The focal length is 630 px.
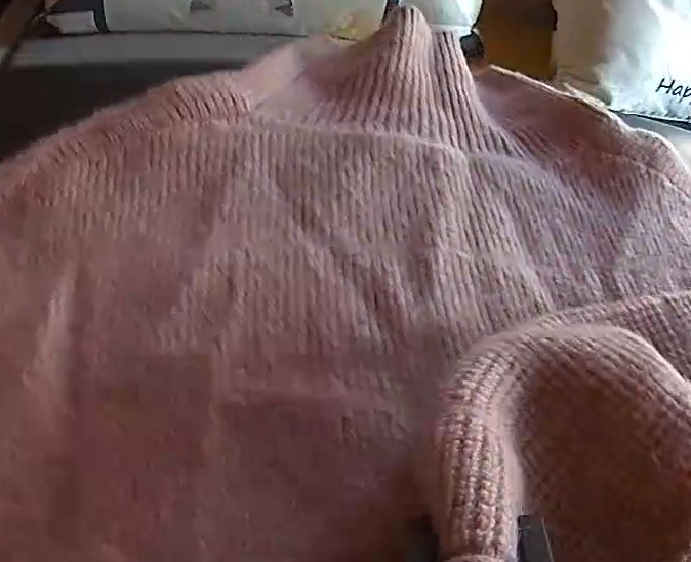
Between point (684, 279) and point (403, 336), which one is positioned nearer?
point (403, 336)

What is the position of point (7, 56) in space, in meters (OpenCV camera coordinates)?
(-0.404, -0.268, 0.635)

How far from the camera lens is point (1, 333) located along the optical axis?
0.602 feet

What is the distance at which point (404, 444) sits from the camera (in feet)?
0.574

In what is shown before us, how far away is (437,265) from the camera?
0.711ft

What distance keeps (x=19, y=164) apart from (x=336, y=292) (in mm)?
135

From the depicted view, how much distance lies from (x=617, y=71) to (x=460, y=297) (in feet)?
1.924

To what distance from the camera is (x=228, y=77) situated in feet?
0.813

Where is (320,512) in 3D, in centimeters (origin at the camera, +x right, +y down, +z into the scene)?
(-0.8, 6.1, 16.1)

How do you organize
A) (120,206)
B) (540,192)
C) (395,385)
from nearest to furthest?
(395,385) → (120,206) → (540,192)

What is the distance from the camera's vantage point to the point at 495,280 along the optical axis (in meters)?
0.220

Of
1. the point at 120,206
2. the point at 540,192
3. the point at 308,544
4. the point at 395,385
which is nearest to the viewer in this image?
the point at 308,544

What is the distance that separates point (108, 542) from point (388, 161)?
0.169 meters

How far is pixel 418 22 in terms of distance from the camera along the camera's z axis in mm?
292

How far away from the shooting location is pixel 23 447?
0.533 feet

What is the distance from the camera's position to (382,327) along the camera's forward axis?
0.200 m

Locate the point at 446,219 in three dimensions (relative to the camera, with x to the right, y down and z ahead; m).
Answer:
(0.037, -0.023, 0.231)

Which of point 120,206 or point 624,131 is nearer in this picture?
point 120,206

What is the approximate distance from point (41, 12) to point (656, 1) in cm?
72.4

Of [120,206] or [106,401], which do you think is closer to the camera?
[106,401]

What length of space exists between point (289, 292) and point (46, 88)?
0.186m

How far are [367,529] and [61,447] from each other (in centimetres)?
9.1

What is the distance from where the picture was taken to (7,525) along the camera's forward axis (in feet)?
0.486
